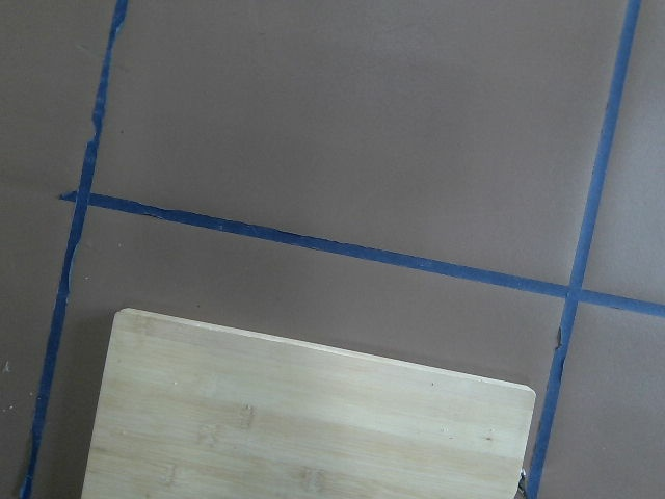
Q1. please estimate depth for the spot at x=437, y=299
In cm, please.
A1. 38.8 centimetres

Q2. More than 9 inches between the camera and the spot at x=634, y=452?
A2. yes

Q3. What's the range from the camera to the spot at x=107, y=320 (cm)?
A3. 38.8 centimetres

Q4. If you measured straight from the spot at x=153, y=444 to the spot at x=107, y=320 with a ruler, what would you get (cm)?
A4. 10.4 centimetres

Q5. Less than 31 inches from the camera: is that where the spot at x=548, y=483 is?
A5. yes

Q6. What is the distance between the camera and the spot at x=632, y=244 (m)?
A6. 0.387 metres

